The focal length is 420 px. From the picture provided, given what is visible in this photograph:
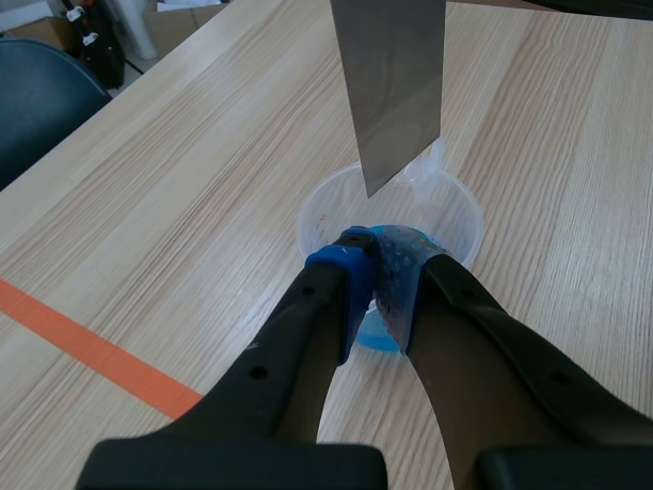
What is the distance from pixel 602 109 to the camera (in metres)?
0.374

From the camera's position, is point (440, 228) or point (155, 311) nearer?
point (440, 228)

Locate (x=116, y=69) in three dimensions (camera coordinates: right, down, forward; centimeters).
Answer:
(-92.7, -77.5, 187.1)

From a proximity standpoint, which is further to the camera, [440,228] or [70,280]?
[70,280]

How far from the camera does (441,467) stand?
0.725 ft

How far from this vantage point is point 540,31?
0.463 m

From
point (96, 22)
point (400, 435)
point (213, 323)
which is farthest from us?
point (96, 22)

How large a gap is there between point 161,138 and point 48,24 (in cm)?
182.0

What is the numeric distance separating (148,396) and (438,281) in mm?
238

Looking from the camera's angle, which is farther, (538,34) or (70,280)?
(538,34)

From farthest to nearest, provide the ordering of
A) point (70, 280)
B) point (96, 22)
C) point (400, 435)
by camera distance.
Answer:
point (96, 22) → point (70, 280) → point (400, 435)

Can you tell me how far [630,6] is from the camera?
46.8cm

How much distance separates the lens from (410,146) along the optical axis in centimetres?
17.4

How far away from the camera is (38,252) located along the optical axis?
361 millimetres

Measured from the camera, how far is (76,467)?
24.8cm

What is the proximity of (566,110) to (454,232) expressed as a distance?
0.243 metres

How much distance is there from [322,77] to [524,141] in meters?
0.226

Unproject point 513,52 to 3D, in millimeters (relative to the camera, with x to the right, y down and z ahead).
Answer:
(201, -206, 444)

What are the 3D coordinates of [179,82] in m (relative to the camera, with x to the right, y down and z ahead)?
(-0.174, -0.193, 0.502)

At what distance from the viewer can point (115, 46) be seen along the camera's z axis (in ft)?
6.361

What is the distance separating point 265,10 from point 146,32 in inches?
70.78

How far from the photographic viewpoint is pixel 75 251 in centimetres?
35.6

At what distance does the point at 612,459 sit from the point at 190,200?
36.8 cm
